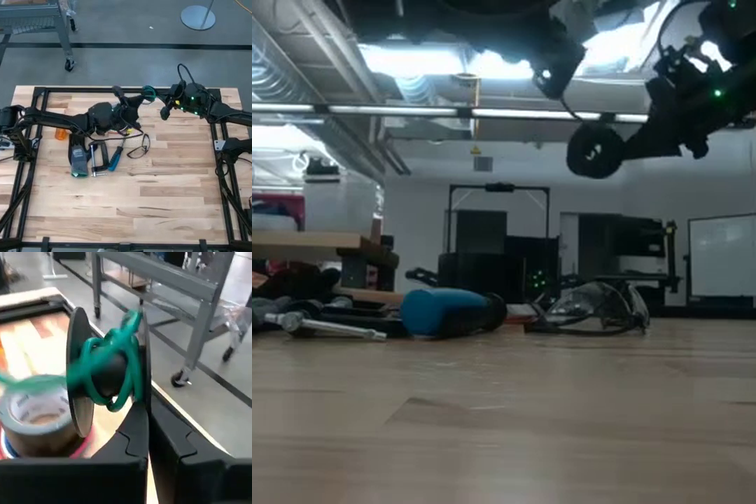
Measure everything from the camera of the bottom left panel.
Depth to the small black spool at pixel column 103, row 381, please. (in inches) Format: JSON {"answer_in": 4.7}
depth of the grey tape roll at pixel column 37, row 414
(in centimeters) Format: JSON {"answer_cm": 34.3}
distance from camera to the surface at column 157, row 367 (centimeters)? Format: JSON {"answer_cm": 180.9}
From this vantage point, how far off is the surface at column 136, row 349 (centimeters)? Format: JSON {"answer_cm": 11.6}
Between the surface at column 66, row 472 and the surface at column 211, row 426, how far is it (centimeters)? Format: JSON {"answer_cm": 148.5}
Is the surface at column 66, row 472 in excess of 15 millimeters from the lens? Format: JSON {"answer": true}
